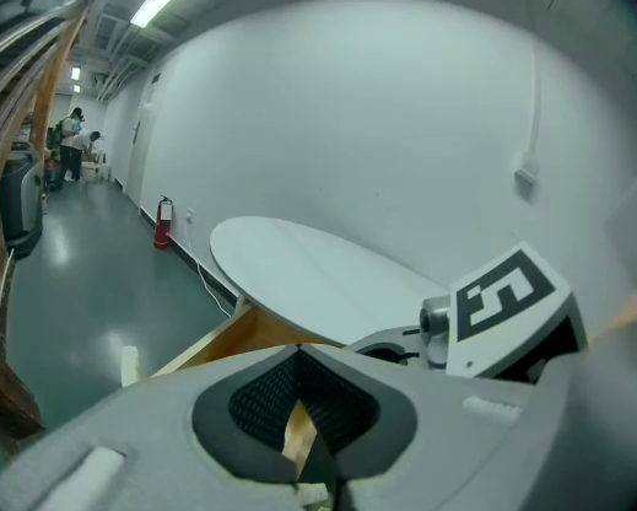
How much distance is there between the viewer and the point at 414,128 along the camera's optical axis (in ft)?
2.035

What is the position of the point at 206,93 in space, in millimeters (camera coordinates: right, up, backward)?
(-810, 1220, -974)

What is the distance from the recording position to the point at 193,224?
46.87 inches

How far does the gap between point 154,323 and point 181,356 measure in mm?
959

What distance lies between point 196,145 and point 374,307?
1524 millimetres

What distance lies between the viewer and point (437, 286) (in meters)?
0.652

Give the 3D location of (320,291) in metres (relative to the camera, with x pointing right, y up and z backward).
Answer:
(0.004, -0.057, -0.290)

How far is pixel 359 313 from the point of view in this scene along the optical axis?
0.276m

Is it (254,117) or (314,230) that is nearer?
(314,230)

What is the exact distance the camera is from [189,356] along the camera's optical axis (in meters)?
0.213

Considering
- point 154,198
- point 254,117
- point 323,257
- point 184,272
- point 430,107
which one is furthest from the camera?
point 154,198

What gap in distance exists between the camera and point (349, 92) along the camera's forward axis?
2.224 ft

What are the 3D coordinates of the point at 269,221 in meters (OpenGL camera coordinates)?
(-0.149, 0.103, -0.544)

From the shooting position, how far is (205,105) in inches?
39.04

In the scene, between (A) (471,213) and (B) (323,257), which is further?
(A) (471,213)

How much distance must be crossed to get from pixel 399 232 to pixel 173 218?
1666mm

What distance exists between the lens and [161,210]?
1159 millimetres

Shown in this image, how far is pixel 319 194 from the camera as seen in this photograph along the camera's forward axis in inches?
31.96

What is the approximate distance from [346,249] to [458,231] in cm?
45.9

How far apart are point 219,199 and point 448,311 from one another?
1246 millimetres

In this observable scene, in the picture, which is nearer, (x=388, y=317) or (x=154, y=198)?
(x=388, y=317)

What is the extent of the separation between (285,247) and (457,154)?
73.8 cm

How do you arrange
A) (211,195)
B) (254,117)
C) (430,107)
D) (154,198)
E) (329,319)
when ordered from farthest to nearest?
(154,198) > (211,195) > (254,117) > (430,107) > (329,319)
